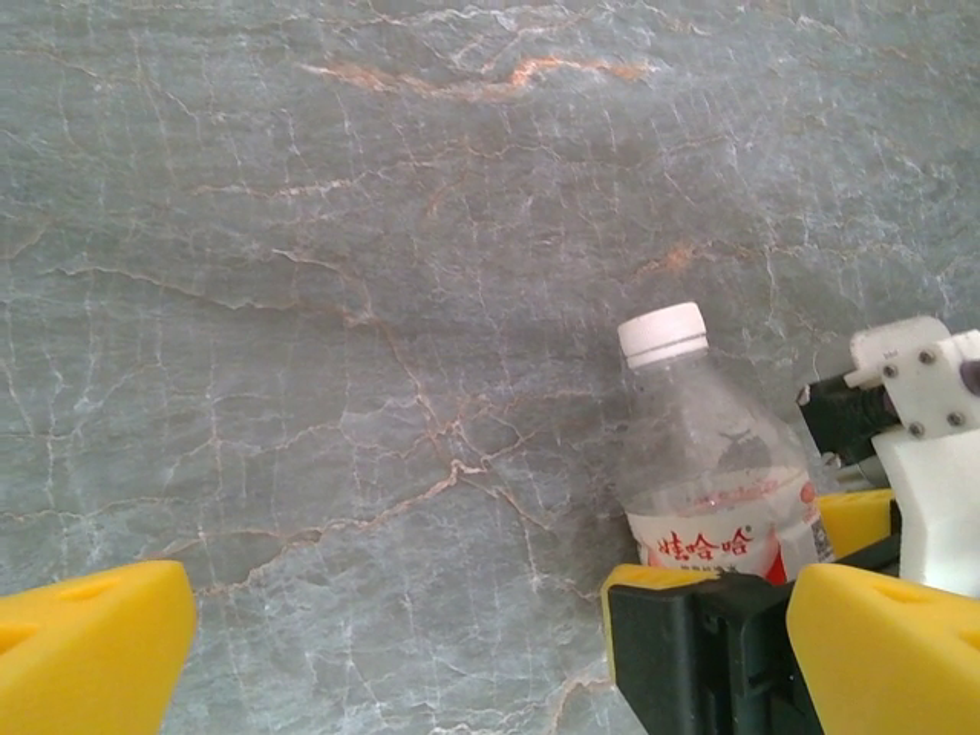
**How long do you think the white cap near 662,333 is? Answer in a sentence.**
It's 1.2 inches long.

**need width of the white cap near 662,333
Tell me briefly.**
Approximately 0.7 inches.

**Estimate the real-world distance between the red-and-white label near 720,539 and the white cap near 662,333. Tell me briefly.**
Roughly 3.0 inches.

